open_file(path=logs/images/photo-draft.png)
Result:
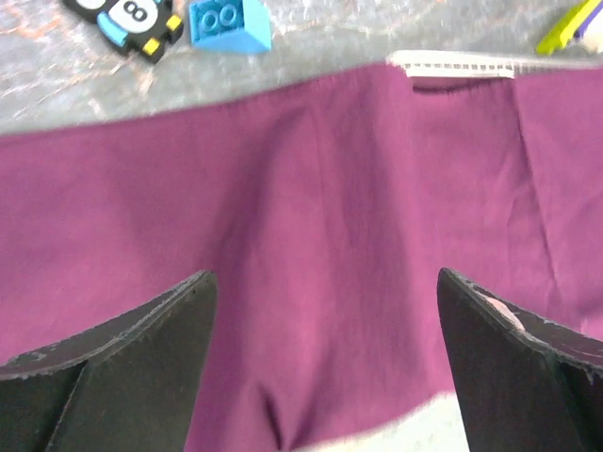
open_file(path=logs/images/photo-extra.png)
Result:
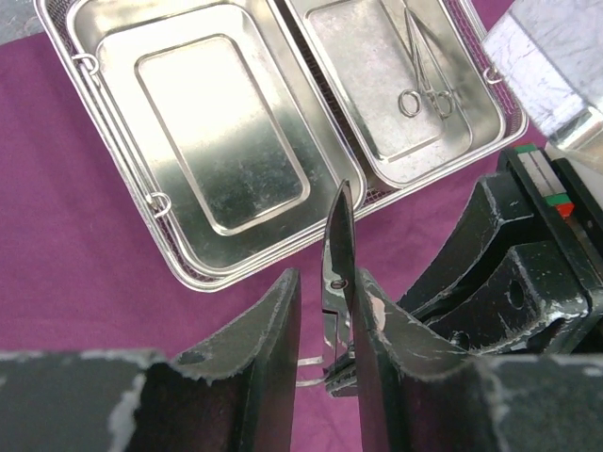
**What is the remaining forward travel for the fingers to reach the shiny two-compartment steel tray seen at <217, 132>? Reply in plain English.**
8.3 inches forward.

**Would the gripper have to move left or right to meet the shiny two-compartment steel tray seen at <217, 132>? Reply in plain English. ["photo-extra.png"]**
Left!

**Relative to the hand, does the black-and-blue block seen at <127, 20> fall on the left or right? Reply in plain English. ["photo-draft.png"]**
That's left.

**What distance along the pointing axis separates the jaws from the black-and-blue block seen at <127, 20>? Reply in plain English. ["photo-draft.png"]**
8.0 inches in the pointing direction.

